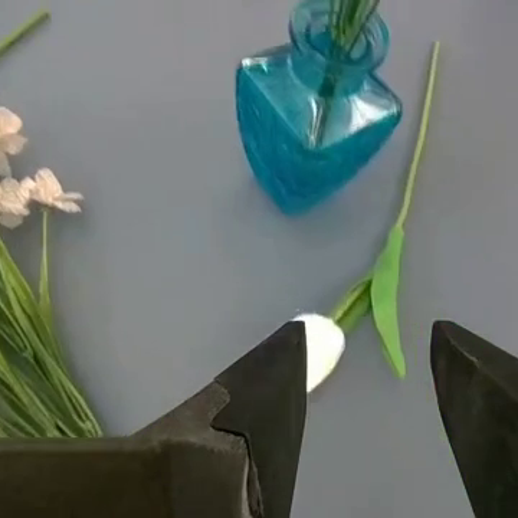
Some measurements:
Question: Tell me how much farther the gripper must advance to line up with the thin green stem at (435, 49). Report lengths in cm. Tell me briefly.
Answer: Roughly 34.6 cm ahead of the tips.

Question: does the tool need to go right to center on the thin green stem at (435, 49)
Answer: yes

Question: image from the wrist: is it up or down to get on the thin green stem at (435, 49)
Tell me briefly.
Answer: In the picture, up.

